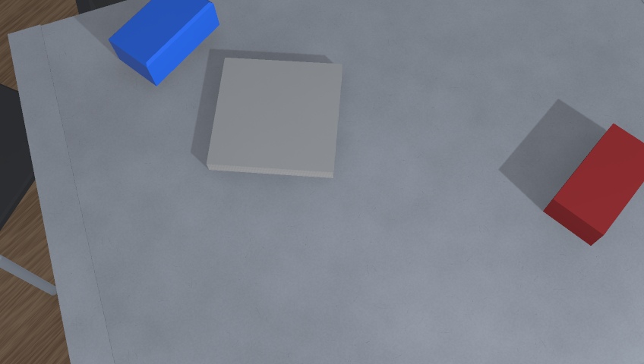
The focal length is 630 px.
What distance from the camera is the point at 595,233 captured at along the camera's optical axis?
0.886 ft

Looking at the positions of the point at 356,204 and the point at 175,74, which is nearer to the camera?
the point at 356,204

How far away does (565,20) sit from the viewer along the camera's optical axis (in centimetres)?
32.8

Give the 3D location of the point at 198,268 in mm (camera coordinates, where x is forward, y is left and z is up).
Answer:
(281, 55, -39)

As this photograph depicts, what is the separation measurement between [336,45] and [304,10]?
1.12 inches

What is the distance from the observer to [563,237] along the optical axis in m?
0.282

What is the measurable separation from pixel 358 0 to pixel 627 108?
5.78 inches

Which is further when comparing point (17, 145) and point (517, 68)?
point (17, 145)

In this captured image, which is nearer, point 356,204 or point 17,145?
point 356,204

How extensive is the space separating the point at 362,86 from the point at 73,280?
6.47 inches

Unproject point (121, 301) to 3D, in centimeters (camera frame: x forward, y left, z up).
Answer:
(27.7, 8.8, -5.3)

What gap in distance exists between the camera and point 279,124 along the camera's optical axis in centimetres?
30.1

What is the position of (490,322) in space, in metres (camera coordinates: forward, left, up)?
(0.268, -0.072, -0.060)

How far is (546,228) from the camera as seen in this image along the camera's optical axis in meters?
0.284

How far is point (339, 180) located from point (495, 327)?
95mm

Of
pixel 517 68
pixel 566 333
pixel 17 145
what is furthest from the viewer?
pixel 17 145

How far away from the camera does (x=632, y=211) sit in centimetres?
28.6

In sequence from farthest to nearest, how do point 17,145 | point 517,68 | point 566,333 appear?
point 17,145 > point 517,68 > point 566,333

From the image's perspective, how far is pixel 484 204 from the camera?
0.950 ft

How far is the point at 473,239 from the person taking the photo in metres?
0.283

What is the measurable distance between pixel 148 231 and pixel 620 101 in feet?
0.772

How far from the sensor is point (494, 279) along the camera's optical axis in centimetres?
27.6
